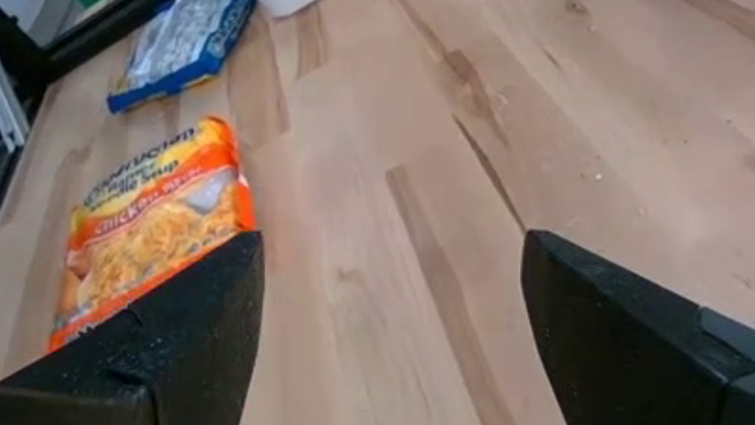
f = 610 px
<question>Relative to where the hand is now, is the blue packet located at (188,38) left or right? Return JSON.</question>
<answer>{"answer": "left"}</answer>
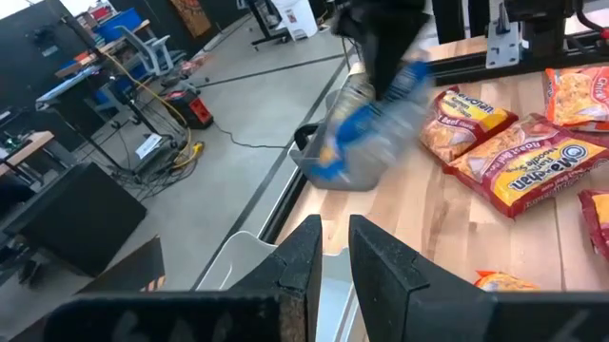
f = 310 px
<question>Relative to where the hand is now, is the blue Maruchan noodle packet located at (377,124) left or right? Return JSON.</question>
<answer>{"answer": "right"}</answer>
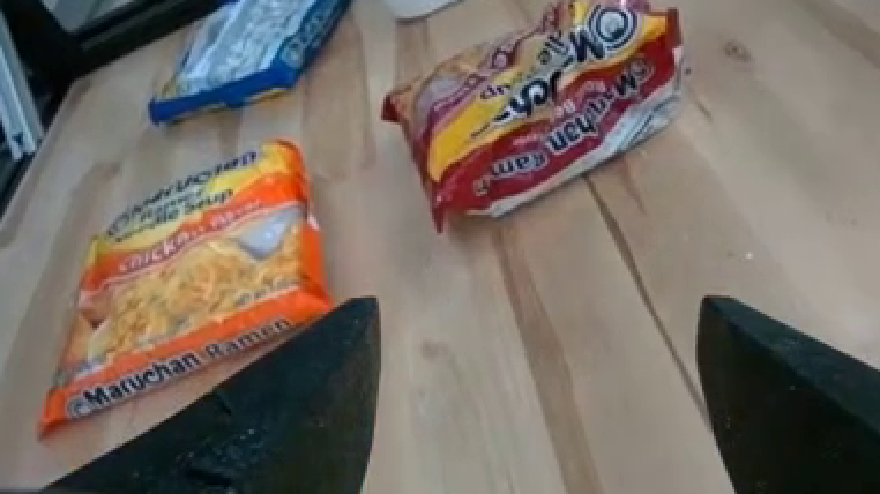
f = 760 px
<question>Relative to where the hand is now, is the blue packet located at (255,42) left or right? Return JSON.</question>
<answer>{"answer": "left"}</answer>
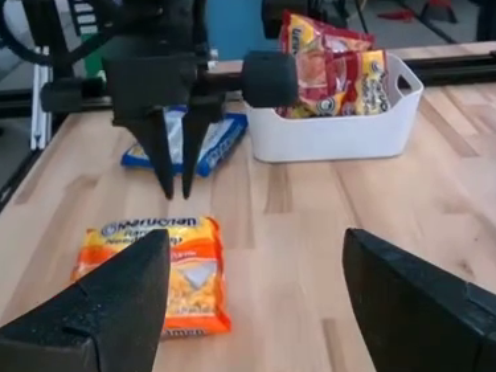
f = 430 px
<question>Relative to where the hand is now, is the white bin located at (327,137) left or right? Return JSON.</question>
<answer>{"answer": "right"}</answer>
